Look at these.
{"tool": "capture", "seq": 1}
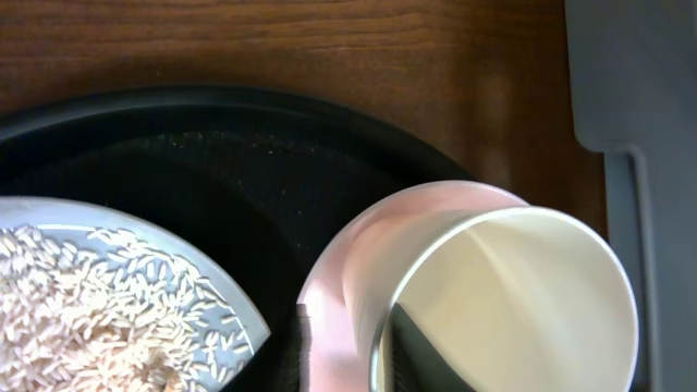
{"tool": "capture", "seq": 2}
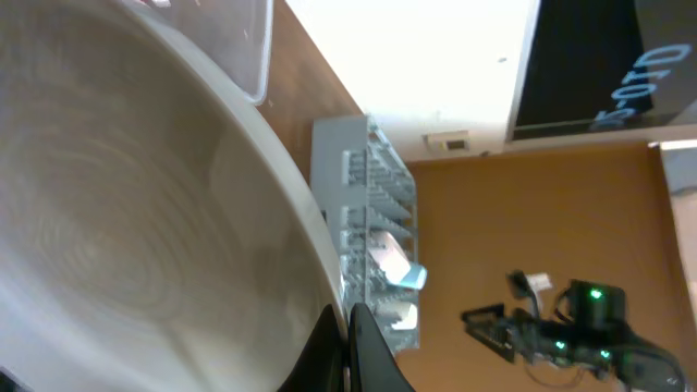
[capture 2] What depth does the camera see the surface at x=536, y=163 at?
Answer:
about 1116 mm
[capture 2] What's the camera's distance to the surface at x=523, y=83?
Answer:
about 795 mm
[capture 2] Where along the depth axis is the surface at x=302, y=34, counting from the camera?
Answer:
about 603 mm
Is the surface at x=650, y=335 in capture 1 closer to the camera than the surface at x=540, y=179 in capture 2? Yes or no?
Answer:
yes
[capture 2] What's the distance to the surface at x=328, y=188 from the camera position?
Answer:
about 587 mm
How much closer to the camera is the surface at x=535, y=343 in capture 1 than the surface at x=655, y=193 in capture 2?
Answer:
866 mm
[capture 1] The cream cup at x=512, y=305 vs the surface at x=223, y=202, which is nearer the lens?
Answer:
the cream cup at x=512, y=305
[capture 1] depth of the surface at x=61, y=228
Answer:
about 139 mm
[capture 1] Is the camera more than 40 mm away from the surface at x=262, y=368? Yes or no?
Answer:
yes
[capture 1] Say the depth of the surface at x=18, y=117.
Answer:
about 126 mm
